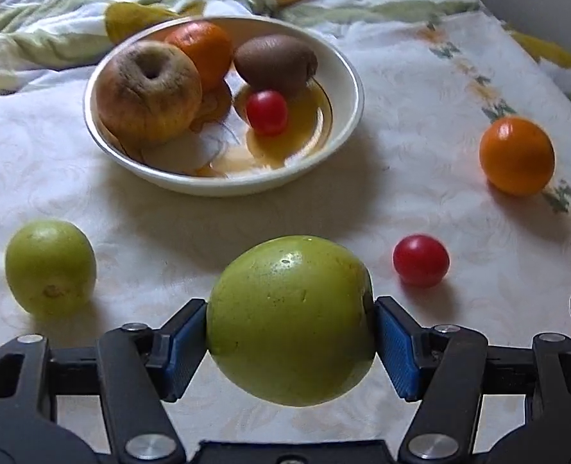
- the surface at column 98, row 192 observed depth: 292 mm
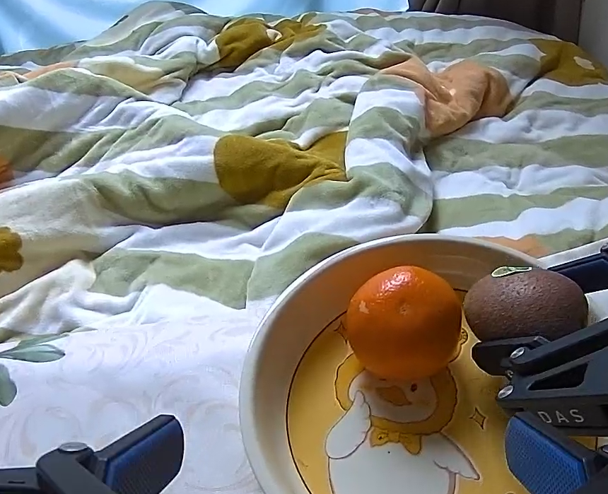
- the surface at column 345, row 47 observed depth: 943 mm
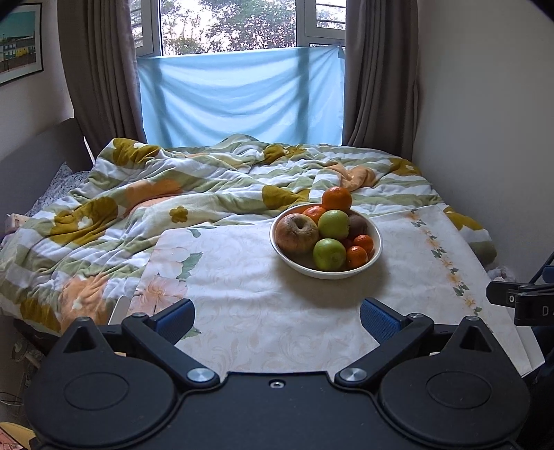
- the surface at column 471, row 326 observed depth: 75 mm
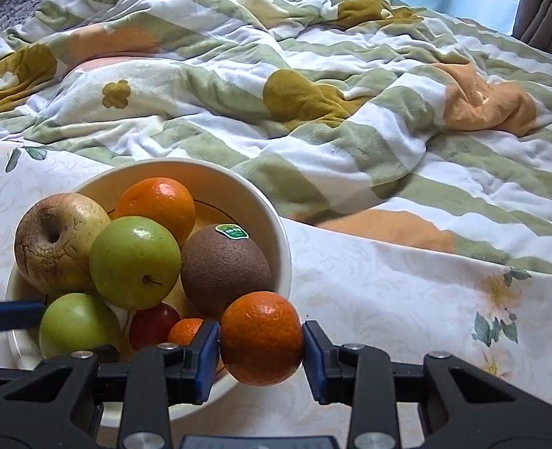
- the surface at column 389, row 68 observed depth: 703 mm
